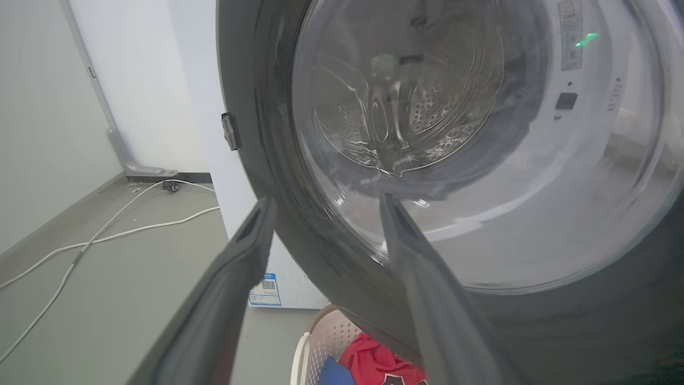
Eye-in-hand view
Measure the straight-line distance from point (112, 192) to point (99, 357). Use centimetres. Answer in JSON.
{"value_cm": 71.8}
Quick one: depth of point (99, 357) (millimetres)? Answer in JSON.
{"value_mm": 516}
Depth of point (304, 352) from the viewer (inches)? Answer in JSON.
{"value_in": 15.4}
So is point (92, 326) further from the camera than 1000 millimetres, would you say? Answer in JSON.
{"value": false}
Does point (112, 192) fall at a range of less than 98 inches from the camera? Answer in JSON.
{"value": true}
